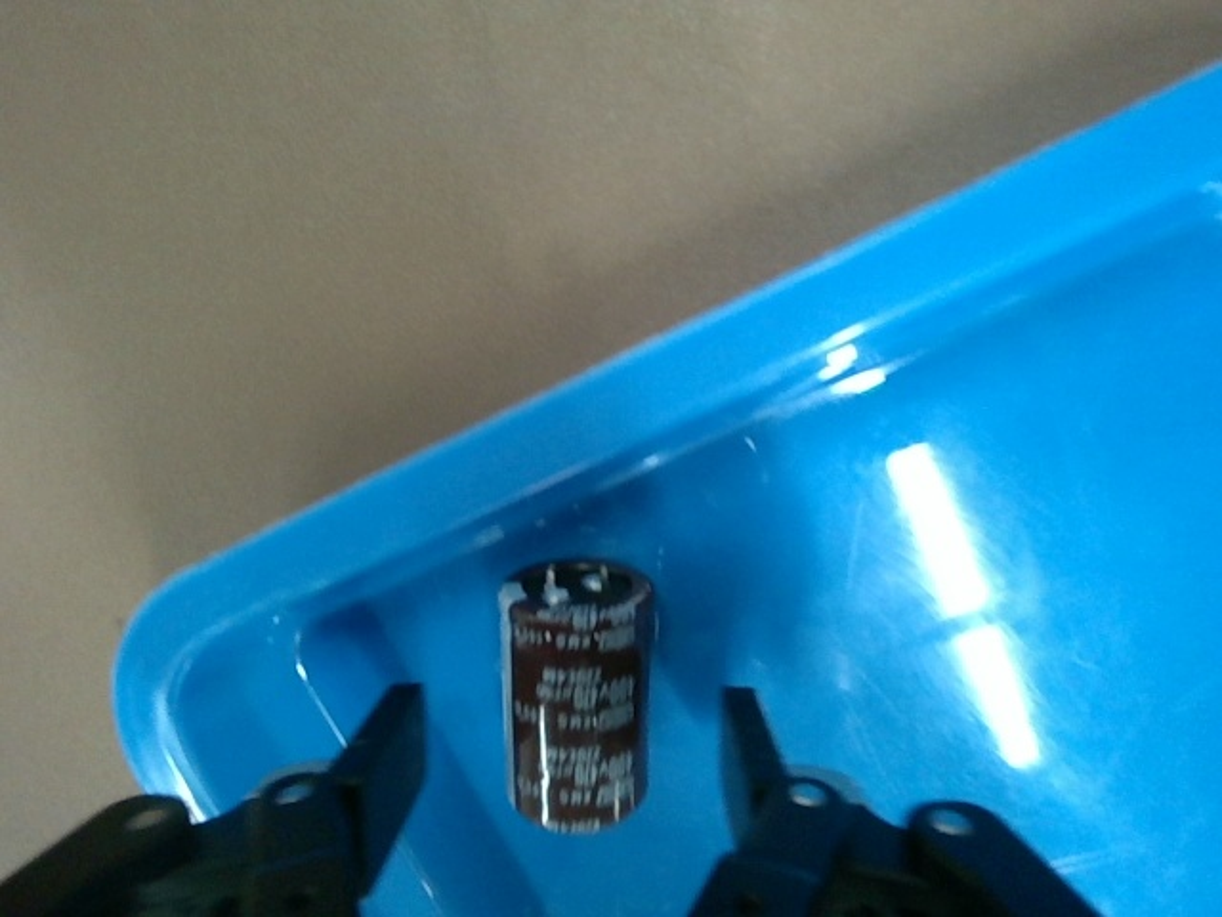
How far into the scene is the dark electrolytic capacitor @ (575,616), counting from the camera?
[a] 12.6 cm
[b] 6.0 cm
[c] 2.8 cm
a
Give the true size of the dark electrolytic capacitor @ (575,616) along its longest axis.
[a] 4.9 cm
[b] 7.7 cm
a
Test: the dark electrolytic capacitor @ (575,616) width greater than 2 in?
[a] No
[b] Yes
a
